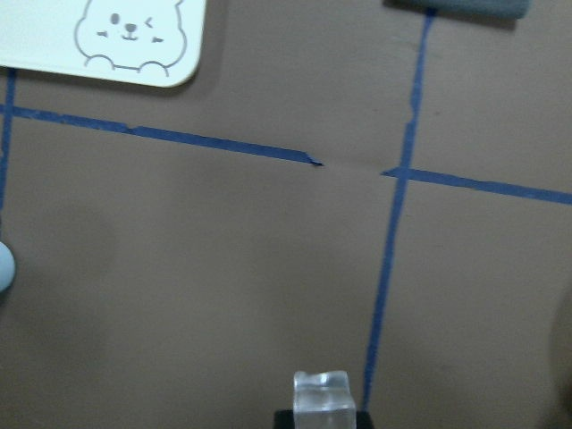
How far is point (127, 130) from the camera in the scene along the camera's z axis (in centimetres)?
40.2

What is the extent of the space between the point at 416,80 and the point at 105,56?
294 millimetres

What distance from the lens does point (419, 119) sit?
0.372 meters

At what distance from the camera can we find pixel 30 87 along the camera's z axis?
0.410m

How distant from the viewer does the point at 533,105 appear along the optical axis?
1.184ft

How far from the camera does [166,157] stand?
0.399m

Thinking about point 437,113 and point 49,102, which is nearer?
point 437,113

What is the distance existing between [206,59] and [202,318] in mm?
249

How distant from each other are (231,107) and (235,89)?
0.056 feet

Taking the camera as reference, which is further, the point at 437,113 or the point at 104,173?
the point at 104,173

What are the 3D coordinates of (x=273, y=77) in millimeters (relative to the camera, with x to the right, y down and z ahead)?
(-12, -126, 384)

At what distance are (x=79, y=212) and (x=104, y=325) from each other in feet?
0.383

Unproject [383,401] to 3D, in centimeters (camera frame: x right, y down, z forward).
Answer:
(9.1, 17.8, 39.0)

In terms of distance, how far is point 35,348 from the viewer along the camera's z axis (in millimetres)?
426

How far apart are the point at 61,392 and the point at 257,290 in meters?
0.235

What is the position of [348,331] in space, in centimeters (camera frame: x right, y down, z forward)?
(5.8, 11.1, 39.0)

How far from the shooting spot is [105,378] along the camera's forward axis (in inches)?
16.50

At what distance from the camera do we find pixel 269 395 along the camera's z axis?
401 millimetres

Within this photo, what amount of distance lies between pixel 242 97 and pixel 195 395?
0.965 feet

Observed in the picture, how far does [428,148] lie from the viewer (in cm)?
37.3

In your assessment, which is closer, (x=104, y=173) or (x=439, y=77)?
(x=439, y=77)
